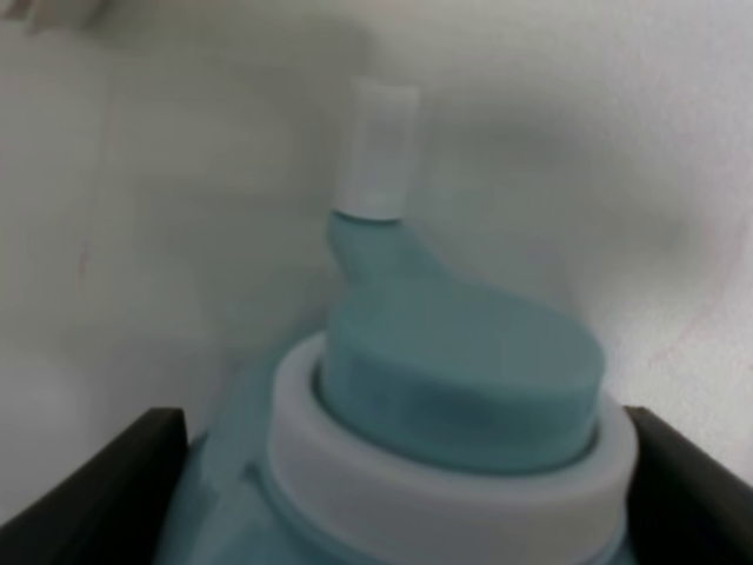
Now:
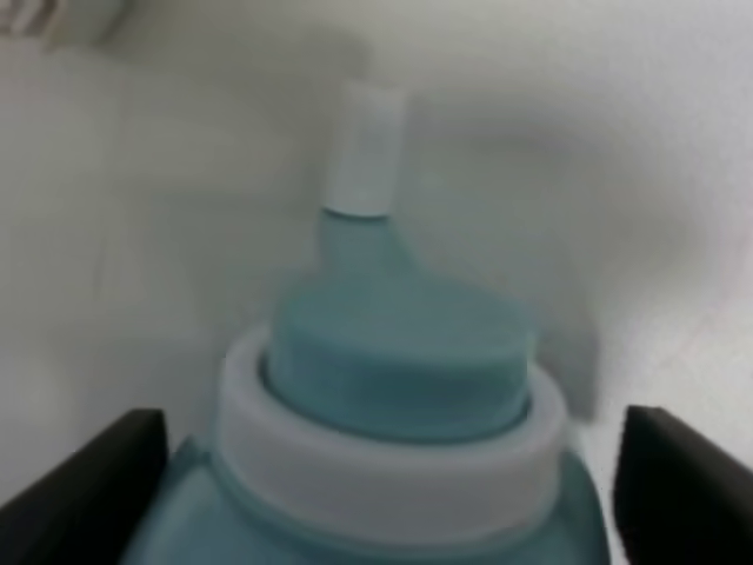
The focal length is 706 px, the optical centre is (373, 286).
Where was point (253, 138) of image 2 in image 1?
[244, 124]
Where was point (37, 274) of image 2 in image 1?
[25, 262]
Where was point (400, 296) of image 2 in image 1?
[393, 285]
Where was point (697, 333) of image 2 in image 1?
[693, 324]
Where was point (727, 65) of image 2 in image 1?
[727, 51]
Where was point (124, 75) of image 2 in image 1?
[112, 60]
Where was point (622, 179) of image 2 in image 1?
[619, 168]
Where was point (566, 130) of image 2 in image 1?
[562, 117]
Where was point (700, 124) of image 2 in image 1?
[698, 111]
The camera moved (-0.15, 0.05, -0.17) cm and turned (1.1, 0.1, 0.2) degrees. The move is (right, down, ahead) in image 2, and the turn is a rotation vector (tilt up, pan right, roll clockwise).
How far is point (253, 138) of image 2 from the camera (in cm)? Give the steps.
Same point in image 1: (244, 124)
Lens distortion: small
Corrected for the turn = (244, 124) rotated by (-1.1, -0.1, -0.2) degrees = (243, 139)
Disparity in x = 243 - 253 = -10 px
Pixels from centre = 243 - 373 = -130 px
Depth = (focal length * move right - pixels from centre * move ahead) / disparity = (706 * (-0.15) - (-130) * (-0.17)) / (-10) = (-105.9 - 22.1) / (-10) = -128 / (-10) = 12.8 cm
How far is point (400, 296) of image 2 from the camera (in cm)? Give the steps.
Same point in image 1: (393, 285)
Lens distortion: small
Corrected for the turn = (393, 285) rotated by (-1.1, -0.1, -0.2) degrees = (392, 298)
Disparity in x = 392 - 400 = -8 px, too small to triangulate
Depth by eye: about 13.1 cm
